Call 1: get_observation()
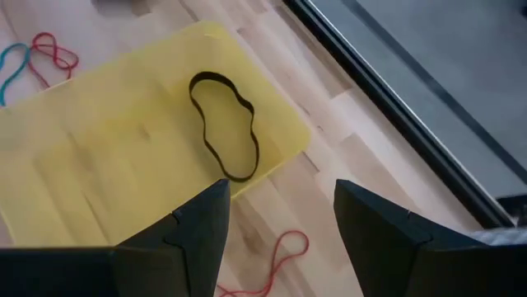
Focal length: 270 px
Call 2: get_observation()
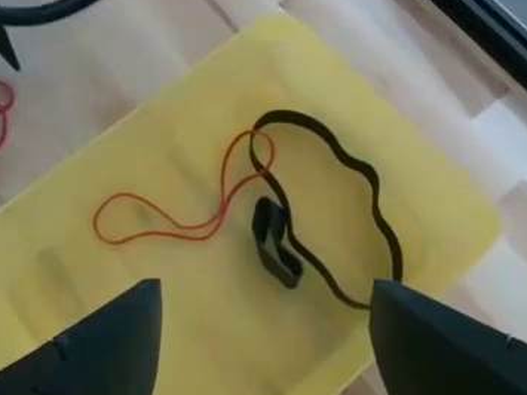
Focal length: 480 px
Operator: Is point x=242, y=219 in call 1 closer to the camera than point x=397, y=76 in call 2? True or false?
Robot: True.
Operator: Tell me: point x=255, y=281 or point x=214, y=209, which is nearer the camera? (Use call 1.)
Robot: Point x=214, y=209.
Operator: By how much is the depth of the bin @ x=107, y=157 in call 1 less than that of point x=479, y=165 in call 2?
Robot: 5.1 cm.
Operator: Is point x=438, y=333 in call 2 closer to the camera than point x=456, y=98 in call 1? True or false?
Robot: True.
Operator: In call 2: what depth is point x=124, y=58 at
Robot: Around 36.1 cm.
